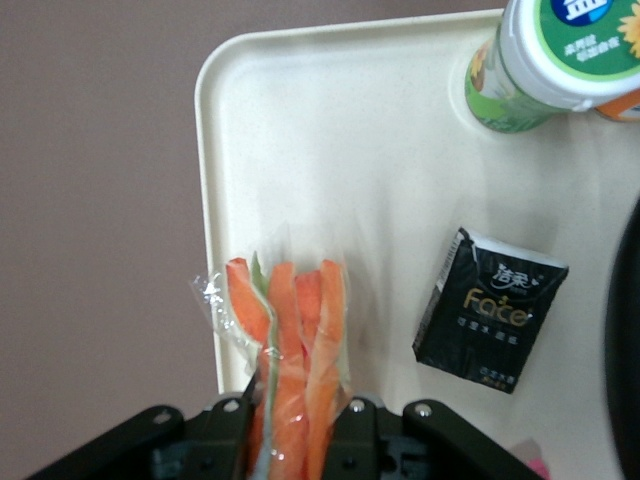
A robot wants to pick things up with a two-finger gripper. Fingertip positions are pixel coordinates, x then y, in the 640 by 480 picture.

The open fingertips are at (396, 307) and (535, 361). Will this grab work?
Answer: Yes

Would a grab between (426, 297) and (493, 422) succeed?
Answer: No

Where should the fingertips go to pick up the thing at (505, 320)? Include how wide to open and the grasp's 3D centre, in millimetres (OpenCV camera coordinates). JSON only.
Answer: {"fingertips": [[405, 284], [538, 351]], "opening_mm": 80, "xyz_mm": [80, 42, 210]}

